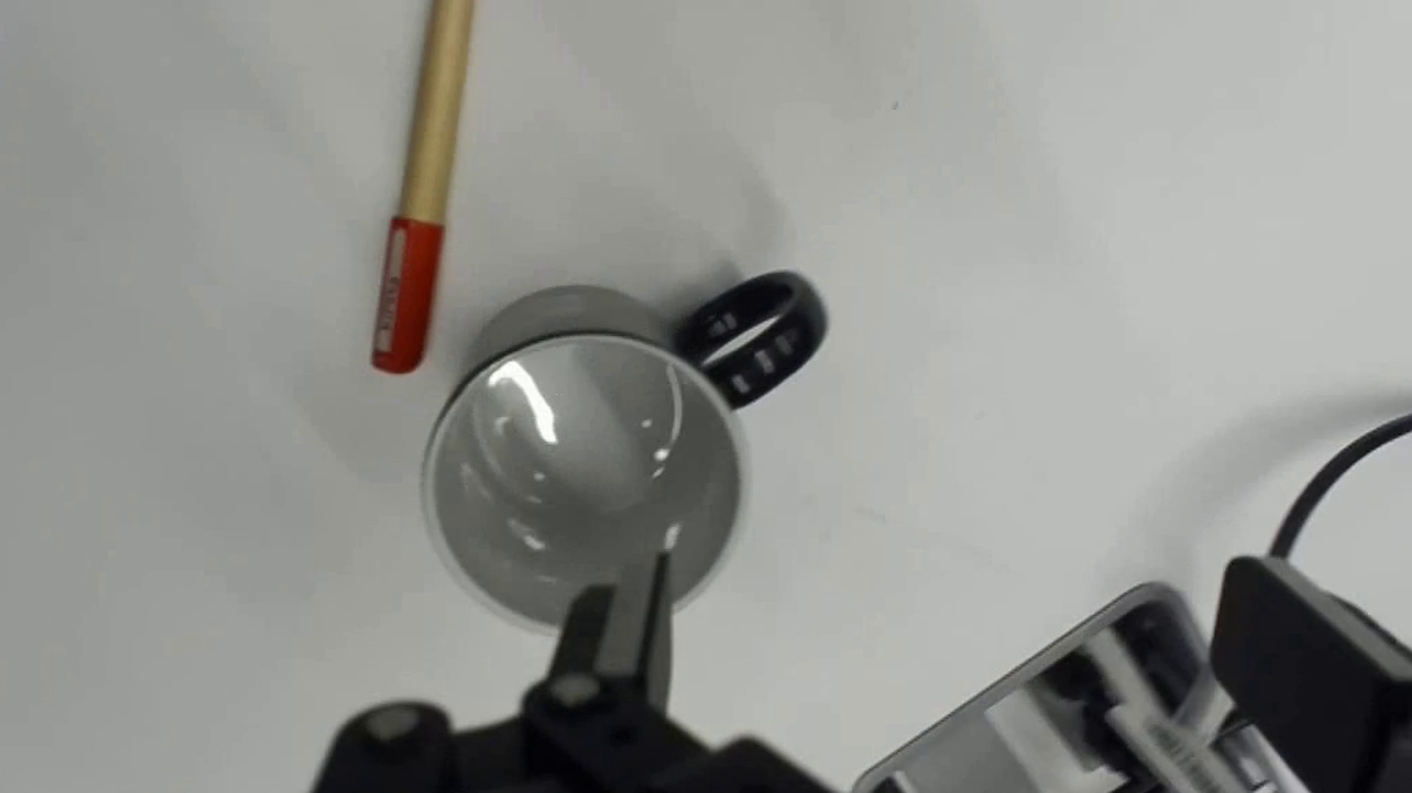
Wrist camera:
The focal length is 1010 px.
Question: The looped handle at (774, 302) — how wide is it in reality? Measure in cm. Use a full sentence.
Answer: The looped handle at (774, 302) is approximately 4.1 cm in width.

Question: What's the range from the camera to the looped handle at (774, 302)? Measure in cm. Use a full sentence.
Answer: The estimated depth of the looped handle at (774, 302) from the camera is 29.8 cm.

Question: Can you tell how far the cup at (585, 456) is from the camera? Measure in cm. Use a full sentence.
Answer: The camera is separated from the cup at (585, 456) by 33.8 cm.

